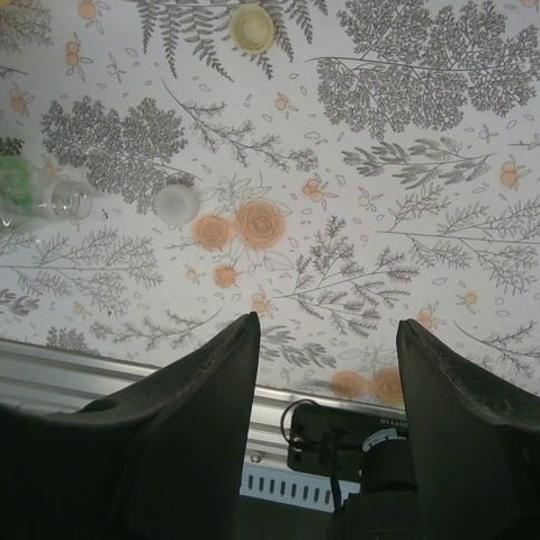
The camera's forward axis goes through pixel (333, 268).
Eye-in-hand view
Relative to the gripper's fingertips, what are the x, y and z of the green-label bottle? Camera axes x right, y down, z forward; units cm. -> [-24.6, -7.7, 19.4]
